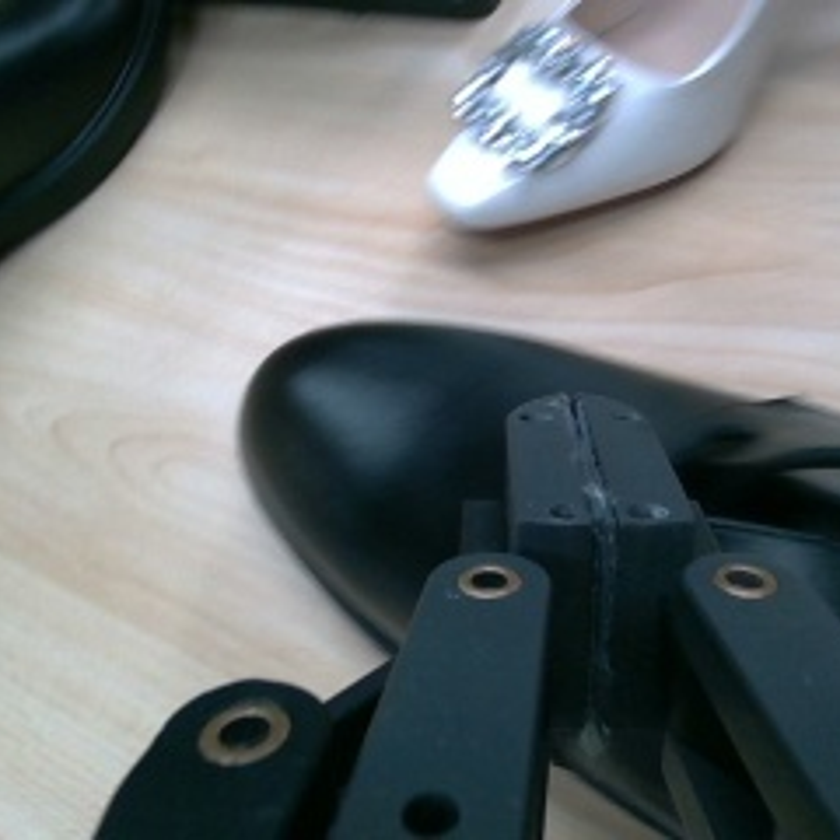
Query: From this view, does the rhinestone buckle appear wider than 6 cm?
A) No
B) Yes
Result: A) No
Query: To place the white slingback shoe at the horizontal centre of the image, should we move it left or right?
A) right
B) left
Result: B) left
